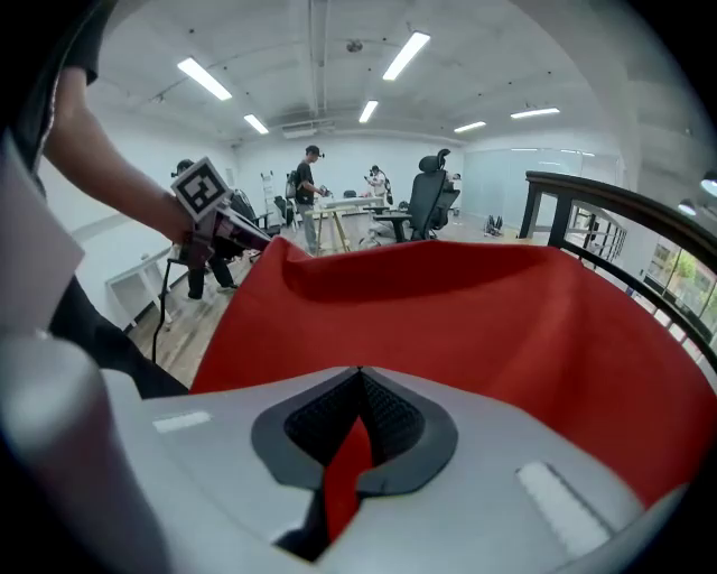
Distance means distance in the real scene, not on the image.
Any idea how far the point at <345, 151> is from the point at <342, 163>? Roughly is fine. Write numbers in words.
forty centimetres
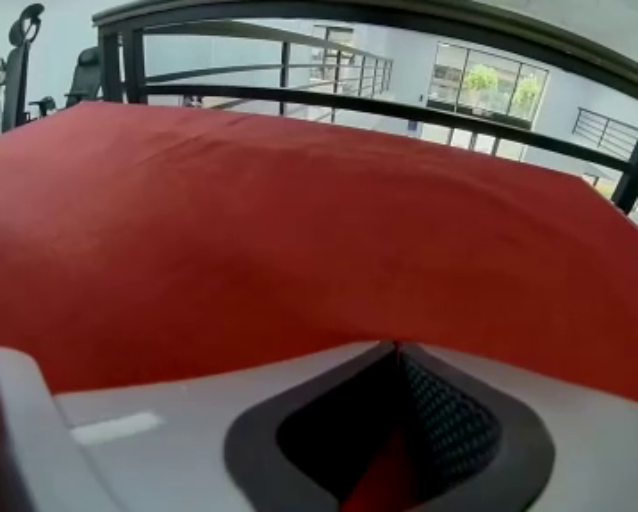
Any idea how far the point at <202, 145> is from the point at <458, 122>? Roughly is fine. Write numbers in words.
forty-eight centimetres
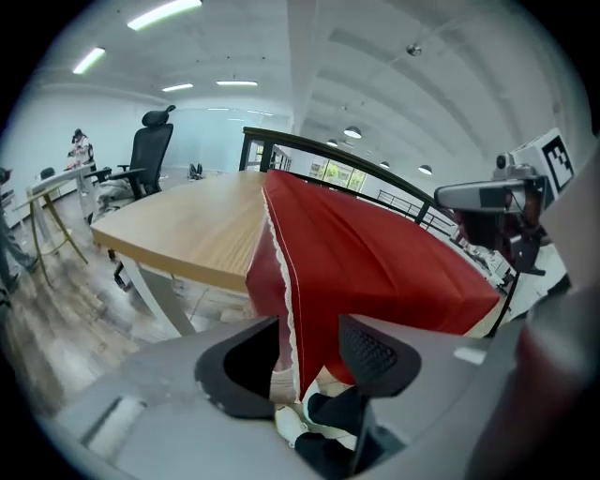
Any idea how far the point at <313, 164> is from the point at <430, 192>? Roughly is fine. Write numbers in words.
six hundred six centimetres
